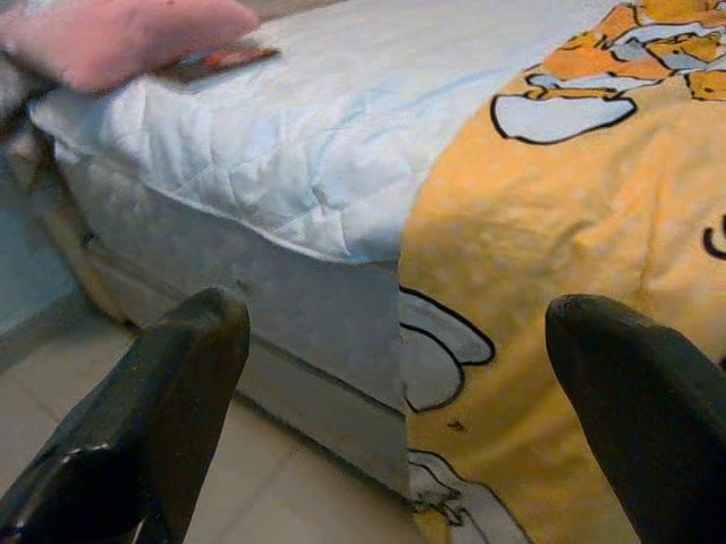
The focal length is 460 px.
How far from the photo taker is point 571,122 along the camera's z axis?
14.91 inches

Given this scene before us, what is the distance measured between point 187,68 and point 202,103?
19.9 cm

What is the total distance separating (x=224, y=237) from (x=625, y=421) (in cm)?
52.6

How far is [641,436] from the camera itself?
7.2 centimetres

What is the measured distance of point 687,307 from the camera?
0.27 m

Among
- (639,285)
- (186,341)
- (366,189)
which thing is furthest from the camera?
(366,189)

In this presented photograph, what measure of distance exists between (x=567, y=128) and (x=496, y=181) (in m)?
0.08

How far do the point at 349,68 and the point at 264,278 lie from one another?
1.087 feet

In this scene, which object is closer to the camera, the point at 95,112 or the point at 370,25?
the point at 95,112

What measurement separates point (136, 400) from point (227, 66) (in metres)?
0.79

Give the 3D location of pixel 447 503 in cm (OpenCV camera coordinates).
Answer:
(9.0, 24.6, 48.2)

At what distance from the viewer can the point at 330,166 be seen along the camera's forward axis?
449 mm

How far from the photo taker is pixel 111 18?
0.71 m

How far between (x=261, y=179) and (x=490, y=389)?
0.31 meters

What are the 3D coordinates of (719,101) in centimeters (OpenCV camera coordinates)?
(27.0, -12.7, 34.4)

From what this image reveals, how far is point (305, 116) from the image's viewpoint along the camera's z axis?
1.724 feet

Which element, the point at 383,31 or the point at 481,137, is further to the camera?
the point at 383,31

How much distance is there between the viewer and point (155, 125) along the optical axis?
0.63 m

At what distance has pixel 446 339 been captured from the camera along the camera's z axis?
379 mm

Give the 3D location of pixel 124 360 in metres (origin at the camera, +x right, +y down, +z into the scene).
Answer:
(-0.035, 0.014, 0.068)

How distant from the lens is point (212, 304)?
8.9 centimetres

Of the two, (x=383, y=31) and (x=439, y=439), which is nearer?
(x=439, y=439)

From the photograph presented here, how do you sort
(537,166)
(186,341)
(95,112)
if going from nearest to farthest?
1. (186,341)
2. (537,166)
3. (95,112)
